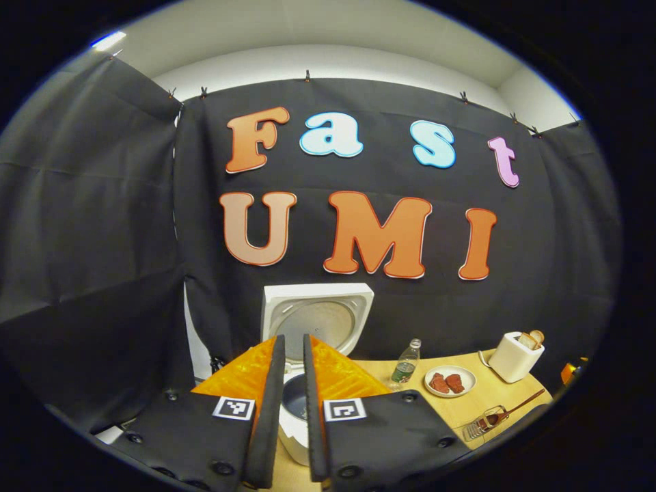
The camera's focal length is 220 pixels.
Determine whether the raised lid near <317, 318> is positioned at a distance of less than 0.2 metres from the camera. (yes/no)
No

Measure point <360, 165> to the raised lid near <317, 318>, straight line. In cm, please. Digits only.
59.4

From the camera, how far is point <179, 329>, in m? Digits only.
0.753

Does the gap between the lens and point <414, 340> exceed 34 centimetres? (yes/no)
Yes

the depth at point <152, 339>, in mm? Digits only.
558

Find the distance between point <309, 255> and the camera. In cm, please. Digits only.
75.4

